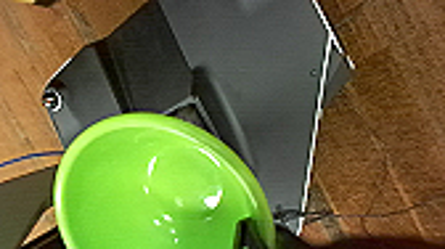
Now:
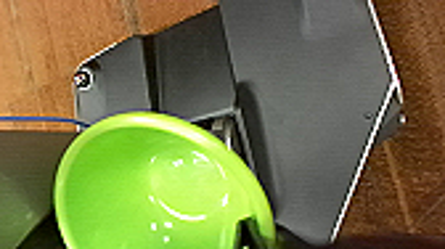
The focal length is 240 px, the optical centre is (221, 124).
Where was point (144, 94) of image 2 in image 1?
[112, 99]
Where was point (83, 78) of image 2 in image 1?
[51, 99]
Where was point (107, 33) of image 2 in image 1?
[64, 42]
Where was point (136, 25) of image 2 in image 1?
[90, 27]
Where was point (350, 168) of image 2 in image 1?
[308, 124]
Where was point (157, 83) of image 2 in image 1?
[121, 85]
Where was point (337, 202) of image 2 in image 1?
[302, 160]
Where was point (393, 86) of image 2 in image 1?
[330, 39]
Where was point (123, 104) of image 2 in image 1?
[95, 114]
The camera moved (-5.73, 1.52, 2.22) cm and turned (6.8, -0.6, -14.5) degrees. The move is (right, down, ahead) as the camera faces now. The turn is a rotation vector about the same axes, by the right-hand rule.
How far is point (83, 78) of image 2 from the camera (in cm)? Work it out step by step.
Same point in image 1: (51, 99)
Lens distortion: small
Without the rotation = (51, 99) rotated by (-6.8, 0.6, 14.5) degrees = (65, 87)
Shift in x = 65 - 83 = -18 px
Pixels from centre = 65 - 221 = -156 px
Depth = (focal length × move right - pixels from centre × move ahead) / shift = (240 × (-5.73) - (-156) × 2.22) / (-18) = (-1375.2 - (-346.32)) / (-18) = -1028.88 / (-18) = 57.2 cm
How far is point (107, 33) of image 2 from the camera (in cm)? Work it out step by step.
Same point in image 1: (64, 42)
Lens distortion: small
Without the rotation = (64, 42) rotated by (-6.8, 0.6, 14.5) degrees = (95, 39)
Shift in x = 95 - 107 = -12 px
Pixels from centre = 95 - 221 = -126 px
Depth = (focal length × move right - pixels from centre × move ahead) / shift = (240 × (-5.73) - (-126) × 2.22) / (-12) = (-1375.2 - (-279.72)) / (-12) = -1095.48 / (-12) = 91.3 cm
